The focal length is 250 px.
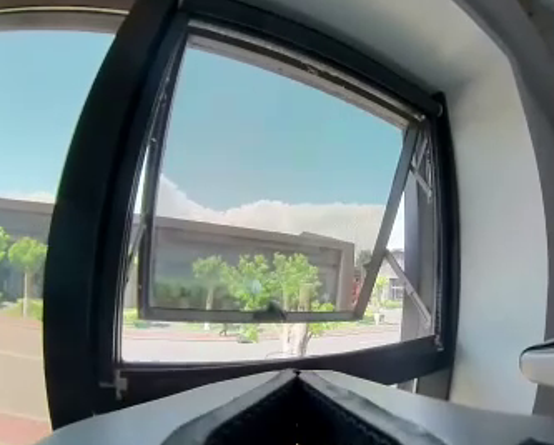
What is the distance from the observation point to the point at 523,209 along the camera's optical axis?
48.3 centimetres

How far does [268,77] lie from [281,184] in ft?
1.000

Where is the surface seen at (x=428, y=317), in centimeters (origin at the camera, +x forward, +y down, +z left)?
(65.5, 28.4, -46.3)

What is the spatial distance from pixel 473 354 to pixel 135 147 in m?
0.939

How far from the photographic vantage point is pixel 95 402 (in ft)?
0.952

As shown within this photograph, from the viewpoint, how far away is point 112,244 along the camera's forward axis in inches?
14.15

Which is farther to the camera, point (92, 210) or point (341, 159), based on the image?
point (341, 159)

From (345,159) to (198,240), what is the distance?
1.676 ft

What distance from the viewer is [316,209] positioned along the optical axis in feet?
2.559

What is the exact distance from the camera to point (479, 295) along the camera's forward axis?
0.555 m

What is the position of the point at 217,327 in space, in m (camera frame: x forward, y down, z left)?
(0.721, 0.318, 0.187)

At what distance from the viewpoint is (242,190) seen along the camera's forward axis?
2.286 feet

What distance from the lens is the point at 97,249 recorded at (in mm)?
340

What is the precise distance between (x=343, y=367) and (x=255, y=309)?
35.6 cm

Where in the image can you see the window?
(277, 222)

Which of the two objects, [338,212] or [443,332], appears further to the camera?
[338,212]

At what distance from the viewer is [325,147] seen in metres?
0.755

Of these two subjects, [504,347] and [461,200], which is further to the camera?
[461,200]
